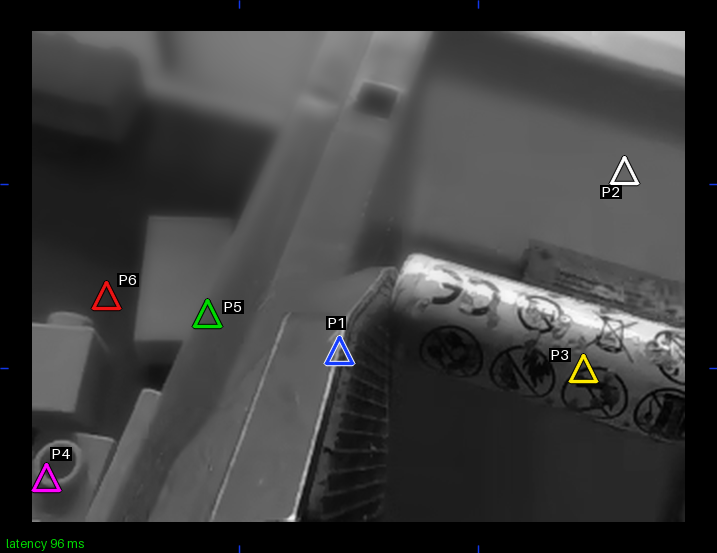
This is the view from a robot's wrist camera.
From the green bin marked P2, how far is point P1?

10.5 centimetres

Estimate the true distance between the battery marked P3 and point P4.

11.2 centimetres

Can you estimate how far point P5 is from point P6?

7.8 centimetres

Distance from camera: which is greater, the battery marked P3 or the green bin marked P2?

the green bin

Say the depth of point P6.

19.4 centimetres

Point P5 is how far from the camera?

12.5 centimetres

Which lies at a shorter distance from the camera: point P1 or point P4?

point P1

